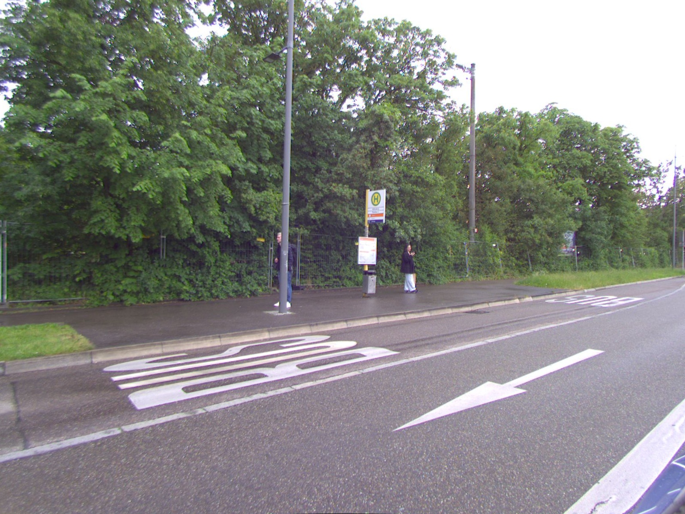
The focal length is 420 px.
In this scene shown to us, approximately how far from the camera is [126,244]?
11.7m

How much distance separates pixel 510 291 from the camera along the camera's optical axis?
16003 mm

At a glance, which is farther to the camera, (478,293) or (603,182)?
(603,182)

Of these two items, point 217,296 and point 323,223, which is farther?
point 323,223

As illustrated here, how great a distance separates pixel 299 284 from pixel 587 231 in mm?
26902

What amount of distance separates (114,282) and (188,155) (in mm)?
3683

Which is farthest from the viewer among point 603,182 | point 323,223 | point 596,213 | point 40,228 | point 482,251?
point 603,182

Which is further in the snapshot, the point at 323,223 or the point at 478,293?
the point at 323,223

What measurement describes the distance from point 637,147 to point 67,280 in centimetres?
4203

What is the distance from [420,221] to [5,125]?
1548 centimetres

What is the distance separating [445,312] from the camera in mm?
11672

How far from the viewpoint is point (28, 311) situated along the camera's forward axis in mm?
9546

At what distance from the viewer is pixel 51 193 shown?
364 inches

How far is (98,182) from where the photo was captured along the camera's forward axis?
39.2ft

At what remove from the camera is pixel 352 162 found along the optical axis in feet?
49.8

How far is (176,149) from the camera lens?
9862 millimetres

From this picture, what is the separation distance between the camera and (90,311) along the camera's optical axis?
1074 cm

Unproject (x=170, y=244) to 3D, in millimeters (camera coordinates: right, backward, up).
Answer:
(-5054, -12494, 360)

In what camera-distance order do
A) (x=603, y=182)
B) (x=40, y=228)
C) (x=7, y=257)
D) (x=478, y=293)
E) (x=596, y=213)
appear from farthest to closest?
(x=603, y=182), (x=596, y=213), (x=478, y=293), (x=7, y=257), (x=40, y=228)

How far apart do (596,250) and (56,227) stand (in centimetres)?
3525

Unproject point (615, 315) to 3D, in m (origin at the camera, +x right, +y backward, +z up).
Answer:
(7.22, -11.24, -1.48)

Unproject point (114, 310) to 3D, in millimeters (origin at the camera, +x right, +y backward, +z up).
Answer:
(-5360, -10060, -1212)

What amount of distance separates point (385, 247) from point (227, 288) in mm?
7702
